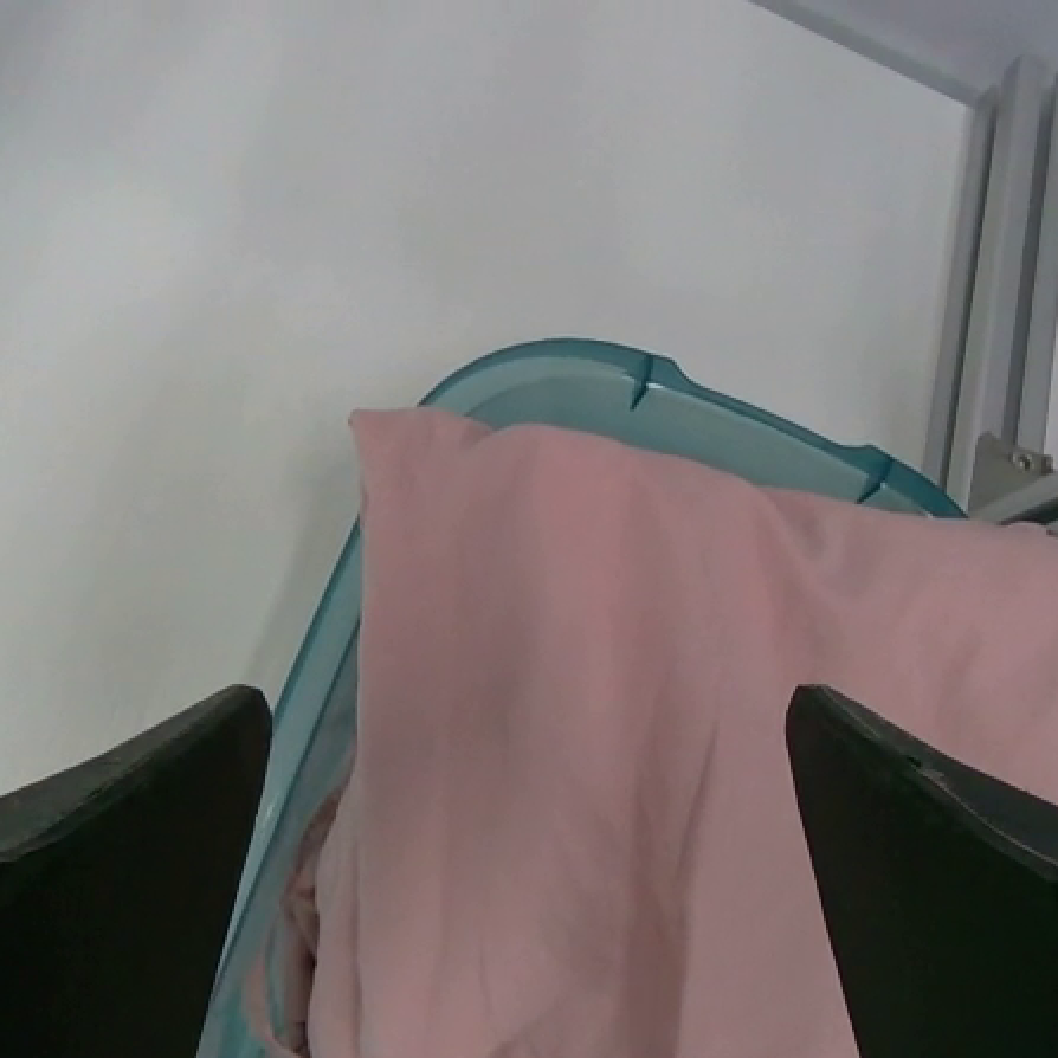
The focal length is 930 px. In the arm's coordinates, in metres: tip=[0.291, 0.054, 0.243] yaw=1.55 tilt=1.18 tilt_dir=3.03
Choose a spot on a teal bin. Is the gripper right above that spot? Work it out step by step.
Teal bin: at (630, 396)
Where the gripper would land: (433, 770)
Error right in the picture ≈ 0.069 m
Error up in the picture ≈ 0.140 m
Picture right, in the arm's axes = (cos(yaw), sin(yaw)) = (cos(1.55), sin(1.55)) = (0.021, 1.000)
Picture up, in the arm's axes = (-sin(yaw), cos(yaw)) = (-1.000, 0.021)
Move = error right × picture right + error up × picture up = 0.069 × (0.021, 1.000) + 0.140 × (-1.000, 0.021) = (-0.139, 0.072) m
Target = tip + move = (0.291, 0.054) + (-0.139, 0.072) = (0.152, 0.126) m
Length of the move = √((-0.139)² + 0.072²) = 0.157 m
Lined up (within 0.02 m)? 0.157 ≥ 0.02, so no
